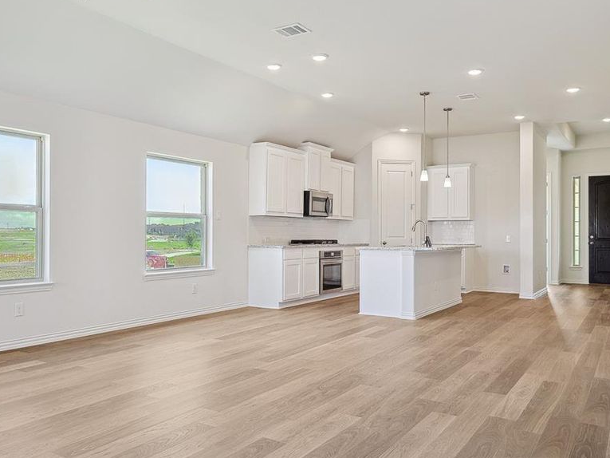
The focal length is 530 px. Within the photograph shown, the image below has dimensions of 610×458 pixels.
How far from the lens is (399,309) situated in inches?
256

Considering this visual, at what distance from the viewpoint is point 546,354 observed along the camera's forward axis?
4.66 metres

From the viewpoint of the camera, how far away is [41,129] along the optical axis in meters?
4.90

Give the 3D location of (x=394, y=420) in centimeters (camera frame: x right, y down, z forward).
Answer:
(50, 107, 298)

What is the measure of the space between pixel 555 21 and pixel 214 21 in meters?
2.84

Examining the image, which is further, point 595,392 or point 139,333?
point 139,333

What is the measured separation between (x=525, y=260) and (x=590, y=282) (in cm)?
359

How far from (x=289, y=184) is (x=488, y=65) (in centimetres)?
325

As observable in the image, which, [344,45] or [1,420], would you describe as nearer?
[1,420]

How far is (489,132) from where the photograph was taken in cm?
950

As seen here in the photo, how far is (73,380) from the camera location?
3.72 m

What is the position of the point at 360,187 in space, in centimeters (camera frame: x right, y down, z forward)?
(100, -75, 959)

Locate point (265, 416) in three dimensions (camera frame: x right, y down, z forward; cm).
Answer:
(-23, 107, 301)

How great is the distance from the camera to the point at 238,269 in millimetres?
7406

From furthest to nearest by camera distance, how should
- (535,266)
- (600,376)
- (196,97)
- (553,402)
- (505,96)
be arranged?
(535,266), (505,96), (196,97), (600,376), (553,402)

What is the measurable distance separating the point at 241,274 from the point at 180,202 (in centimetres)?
144

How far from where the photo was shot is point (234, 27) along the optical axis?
4578mm

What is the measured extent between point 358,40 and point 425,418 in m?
3.36

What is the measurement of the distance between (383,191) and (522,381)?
19.7 ft

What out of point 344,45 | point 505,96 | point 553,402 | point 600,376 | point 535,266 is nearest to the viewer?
point 553,402

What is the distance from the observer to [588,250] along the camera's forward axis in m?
11.3

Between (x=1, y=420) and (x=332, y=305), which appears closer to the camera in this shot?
(x=1, y=420)

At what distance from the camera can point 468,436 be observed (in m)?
2.76
